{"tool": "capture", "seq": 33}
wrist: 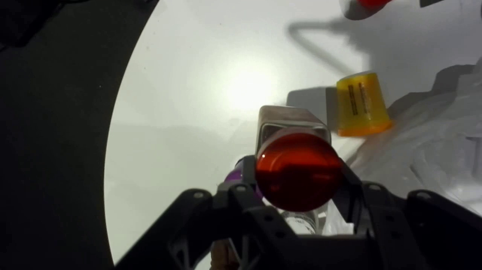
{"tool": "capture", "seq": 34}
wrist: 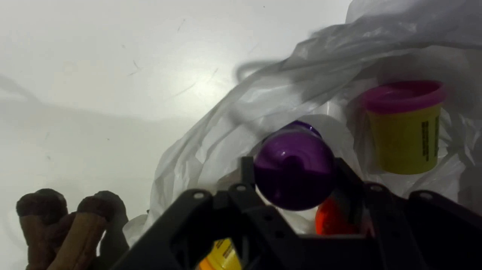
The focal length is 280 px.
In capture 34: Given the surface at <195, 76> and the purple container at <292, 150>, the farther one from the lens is the surface at <195, 76>.
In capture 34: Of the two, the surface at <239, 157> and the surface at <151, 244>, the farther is the surface at <239, 157>.
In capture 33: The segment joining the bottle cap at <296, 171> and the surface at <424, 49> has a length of two hundred twenty-two millimetres.
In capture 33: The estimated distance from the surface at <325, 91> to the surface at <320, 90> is five millimetres.
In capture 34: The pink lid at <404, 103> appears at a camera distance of one hundred seventy millimetres.
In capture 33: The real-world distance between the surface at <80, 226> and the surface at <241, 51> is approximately one thousand two hundred ninety-seven millimetres.
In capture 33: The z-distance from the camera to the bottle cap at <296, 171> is one hundred forty-five millimetres.
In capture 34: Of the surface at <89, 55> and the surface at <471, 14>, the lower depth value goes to the surface at <471, 14>.
